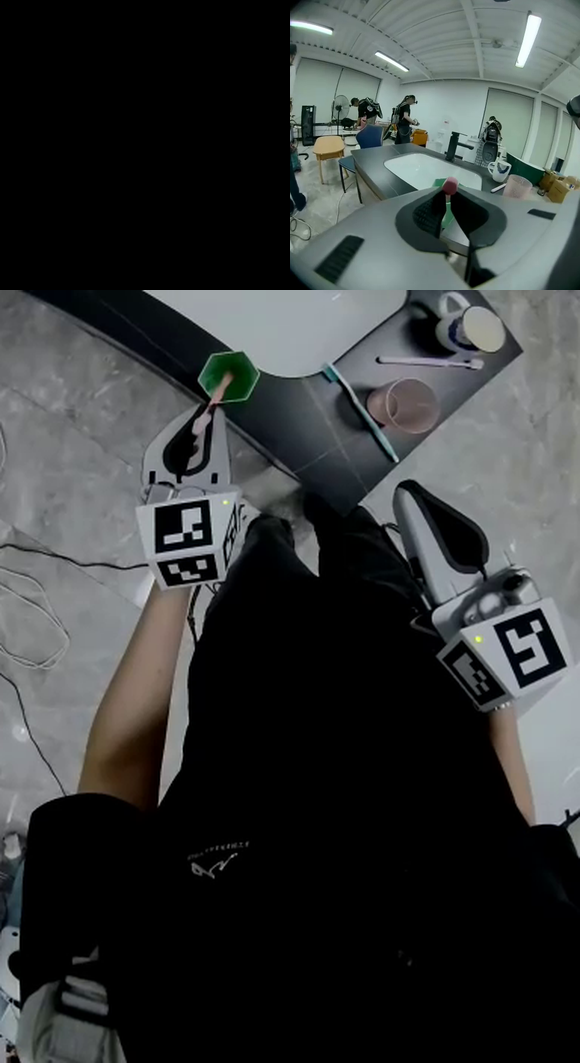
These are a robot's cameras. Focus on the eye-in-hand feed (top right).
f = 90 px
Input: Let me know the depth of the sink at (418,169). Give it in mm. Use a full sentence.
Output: The sink at (418,169) lies at roughly 450 millimetres from the camera.
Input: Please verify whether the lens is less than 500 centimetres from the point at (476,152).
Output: yes
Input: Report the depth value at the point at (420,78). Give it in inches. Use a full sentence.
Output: The point at (420,78) is at a depth of 125.5 inches.
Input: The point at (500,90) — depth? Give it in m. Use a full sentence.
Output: The z-distance from the camera to the point at (500,90) is 2.123 metres.
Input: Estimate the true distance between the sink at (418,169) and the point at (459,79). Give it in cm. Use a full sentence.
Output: The direct distance between the sink at (418,169) and the point at (459,79) works out to 340.4 centimetres.
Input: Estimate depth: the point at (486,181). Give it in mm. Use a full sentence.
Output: The point at (486,181) has a depth from the camera of 348 millimetres.
